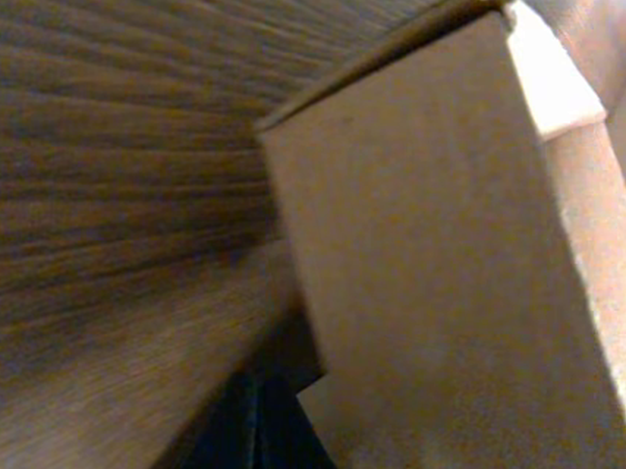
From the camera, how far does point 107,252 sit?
0.087 m

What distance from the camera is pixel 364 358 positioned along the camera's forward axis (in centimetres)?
7.3

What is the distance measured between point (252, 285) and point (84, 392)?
5.1cm

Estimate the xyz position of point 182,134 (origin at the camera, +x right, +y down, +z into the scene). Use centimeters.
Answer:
(-2.5, -1.9, 9.0)

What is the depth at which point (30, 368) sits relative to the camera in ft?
0.272

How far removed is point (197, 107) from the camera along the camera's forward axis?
0.090 meters

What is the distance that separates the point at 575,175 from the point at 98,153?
20.7cm

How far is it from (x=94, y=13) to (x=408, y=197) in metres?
0.053

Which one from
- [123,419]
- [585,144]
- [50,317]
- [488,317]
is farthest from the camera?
[585,144]

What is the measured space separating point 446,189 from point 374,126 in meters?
0.013

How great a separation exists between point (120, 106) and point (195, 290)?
51mm

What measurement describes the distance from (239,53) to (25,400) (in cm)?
7.9

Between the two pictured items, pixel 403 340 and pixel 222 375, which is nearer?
pixel 403 340

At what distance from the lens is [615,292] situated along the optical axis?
0.231 m

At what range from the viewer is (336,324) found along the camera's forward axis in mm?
75

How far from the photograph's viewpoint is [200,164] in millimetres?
97

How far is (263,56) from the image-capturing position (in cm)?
10.0

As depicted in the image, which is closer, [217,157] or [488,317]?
[488,317]

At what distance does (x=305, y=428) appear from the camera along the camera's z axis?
0.226 feet

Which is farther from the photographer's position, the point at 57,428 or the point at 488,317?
the point at 57,428

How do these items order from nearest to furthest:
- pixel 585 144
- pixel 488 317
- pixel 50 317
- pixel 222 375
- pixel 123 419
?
pixel 488 317, pixel 50 317, pixel 123 419, pixel 222 375, pixel 585 144

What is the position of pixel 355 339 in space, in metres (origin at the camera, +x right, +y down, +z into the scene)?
(0.006, 0.016, 0.073)

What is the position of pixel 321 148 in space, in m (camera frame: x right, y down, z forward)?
(0.001, -0.013, 0.071)
